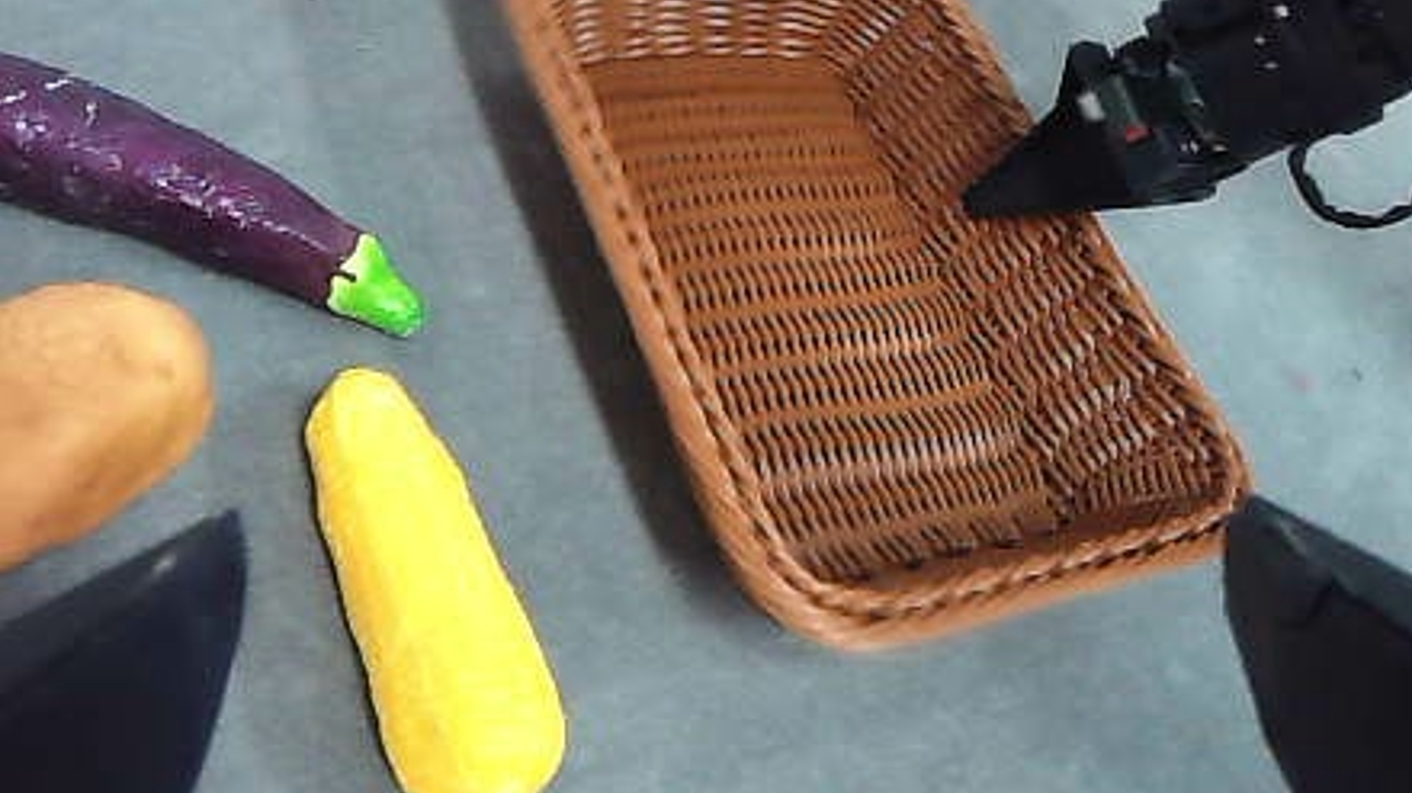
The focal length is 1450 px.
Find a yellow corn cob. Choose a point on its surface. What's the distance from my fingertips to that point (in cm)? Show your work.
Where the fingertips would meet: pixel (739, 554), depth ≈ 13.3 cm
Yellow corn cob: pixel (470, 714), depth ≈ 35.7 cm
Ahead = object depth − fingertip depth = 35.7 − 13.3 = 22.4 cm
Right of the fingertips ≈ -6.6 cm
Down from the fingertips ≈ 8.4 cm
Distance = √(ahead² + right² + down²) = √(22.4² + (-6.6)² + 8.4²) = 24.8 cm
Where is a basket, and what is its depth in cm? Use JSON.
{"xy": [941, 418], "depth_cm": 51.8}
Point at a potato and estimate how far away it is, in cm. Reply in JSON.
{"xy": [33, 415], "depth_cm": 34.5}
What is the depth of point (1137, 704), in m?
0.484
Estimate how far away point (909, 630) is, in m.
0.391
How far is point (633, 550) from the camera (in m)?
0.451
